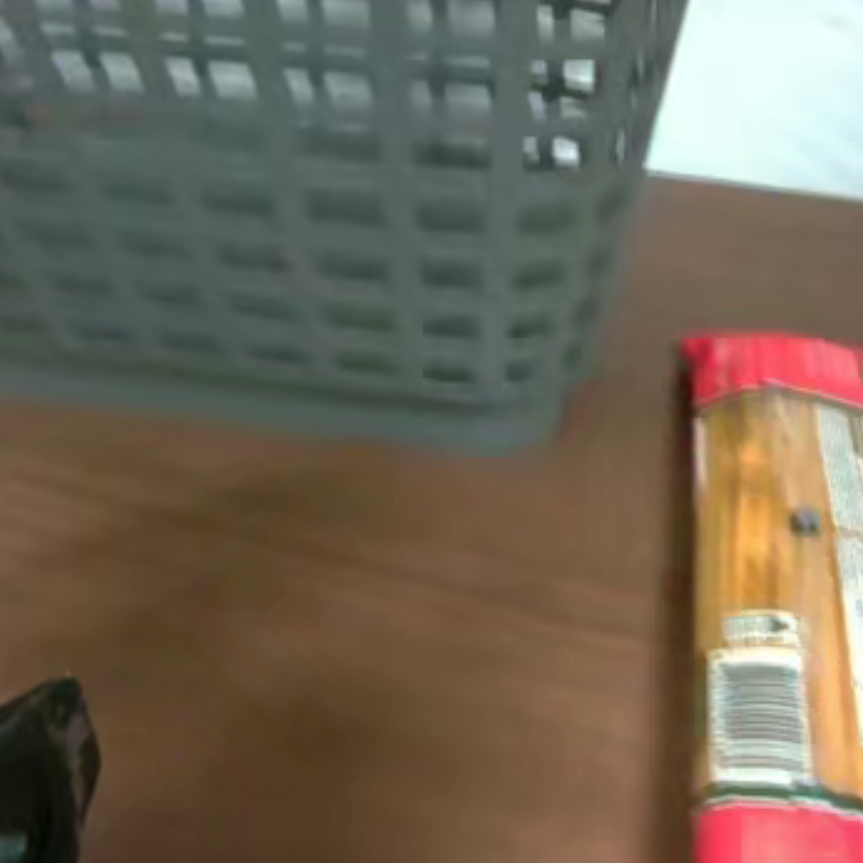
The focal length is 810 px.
Need to know how long the barcode label located at <759, 729> is before moving on. (in millimeters) No need to be exact.
40 mm
Tell me if the barcode label located at <759, 729> would slide into a 61 mm opening without touching the sides. Write 1 for yes and 0 for no.
1
What's the z-distance of the barcode label located at <759, 729> from the camera? (in millimeters) No need to be exact.
232 mm
